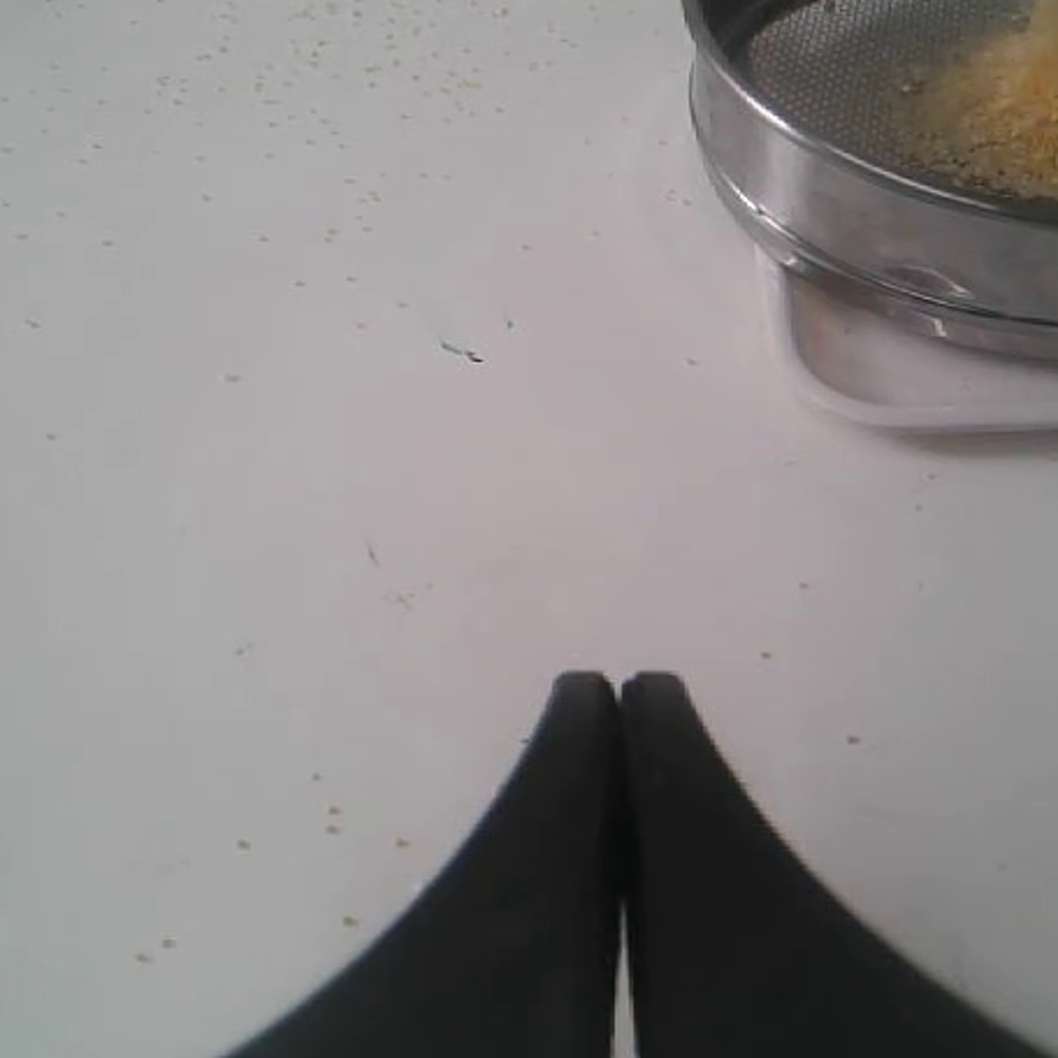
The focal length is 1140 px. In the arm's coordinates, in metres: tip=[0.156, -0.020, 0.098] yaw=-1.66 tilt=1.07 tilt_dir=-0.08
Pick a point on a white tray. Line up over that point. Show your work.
White tray: pixel (1022, 379)
Spot straight below the gripper: (617, 1039)
Offset right in the image ≈ 0.107 m
Offset up in the image ≈ 0.157 m
Image right, in the arm's axes = (cos(yaw), sin(yaw)) = (cos(-1.66), sin(-1.66)) = (-0.089, -0.996)
Image up, in the arm's axes = (-sin(yaw), cos(yaw)) = (0.996, -0.089)
Move = offset right × image right + offset up × image up = 0.107 × (-0.089, -0.996) + 0.157 × (0.996, -0.089) = (0.147, -0.121) m
New position = tip + move = (0.156, -0.020) + (0.147, -0.121) = (0.303, -0.141) m
Distance to move = √(0.147² + (-0.121)²) = 0.190 m
Already lined up (within 0.02 m)? 0.190 ≥ 0.02, so no
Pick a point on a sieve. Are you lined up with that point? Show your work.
Sieve: pixel (952, 251)
Spot straight below the gripper: (617, 1039)
Offset right in the image ≈ 0.081 m
Offset up in the image ≈ 0.160 m
Image right, in the arm's axes = (cos(yaw), sin(yaw)) = (cos(-1.66), sin(-1.66)) = (-0.089, -0.996)
Image up, in the arm's axes = (-sin(yaw), cos(yaw)) = (0.996, -0.089)
Move = offset right × image right + offset up × image up = 0.081 × (-0.089, -0.996) + 0.160 × (0.996, -0.089) = (0.152, -0.095) m
New position = tip + move = (0.156, -0.020) + (0.152, -0.095) = (0.308, -0.115) m
Distance to move = √(0.152² + (-0.095)²) = 0.179 m
Lined up (within 0.02 m)? 0.179 ≥ 0.02, so no
